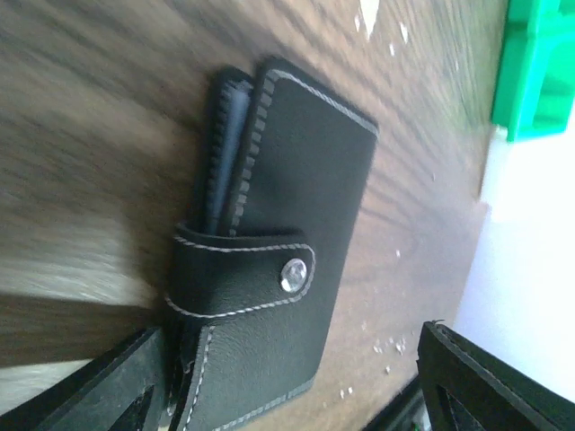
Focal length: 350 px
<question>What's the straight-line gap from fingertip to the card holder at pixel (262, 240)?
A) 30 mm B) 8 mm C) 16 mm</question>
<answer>A)</answer>
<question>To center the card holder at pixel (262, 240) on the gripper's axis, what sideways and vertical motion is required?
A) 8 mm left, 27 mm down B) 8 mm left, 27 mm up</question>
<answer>B)</answer>
